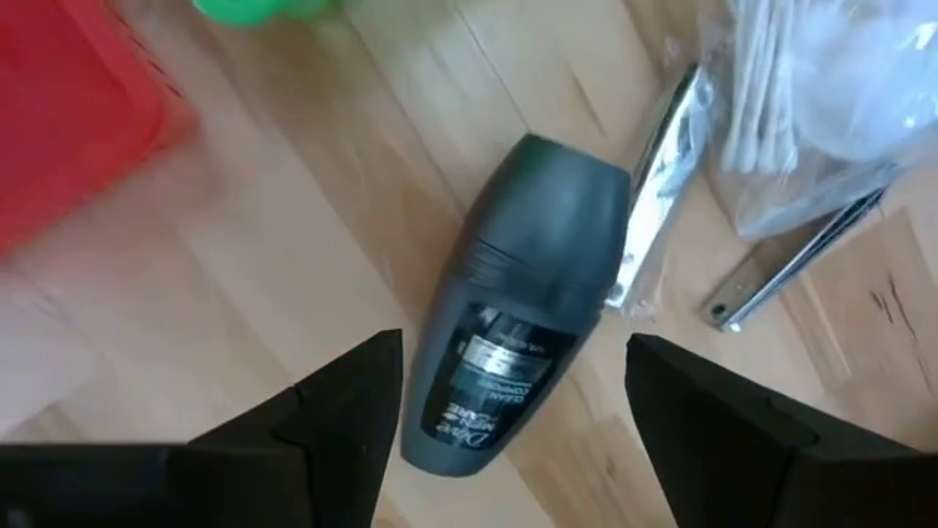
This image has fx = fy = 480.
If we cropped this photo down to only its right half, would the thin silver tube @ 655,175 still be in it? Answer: Yes.
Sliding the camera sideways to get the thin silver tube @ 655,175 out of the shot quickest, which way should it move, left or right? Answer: Left.
